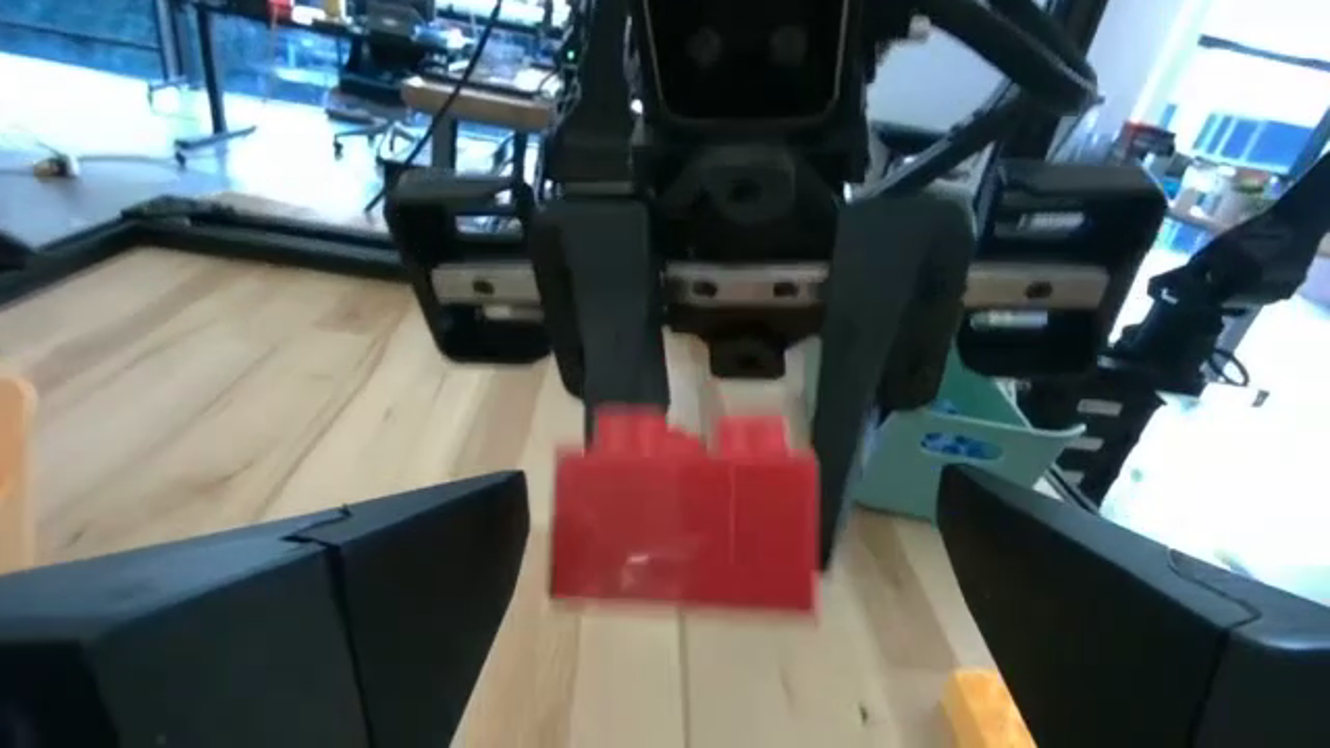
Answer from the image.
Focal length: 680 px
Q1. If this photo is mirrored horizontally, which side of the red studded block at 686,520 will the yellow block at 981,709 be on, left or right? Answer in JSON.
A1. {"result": "left"}

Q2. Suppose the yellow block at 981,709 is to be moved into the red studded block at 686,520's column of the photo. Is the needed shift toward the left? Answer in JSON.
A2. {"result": "yes"}

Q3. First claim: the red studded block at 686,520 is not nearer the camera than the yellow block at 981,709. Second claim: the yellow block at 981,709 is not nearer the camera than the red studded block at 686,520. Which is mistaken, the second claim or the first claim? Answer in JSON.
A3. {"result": "the first claim"}

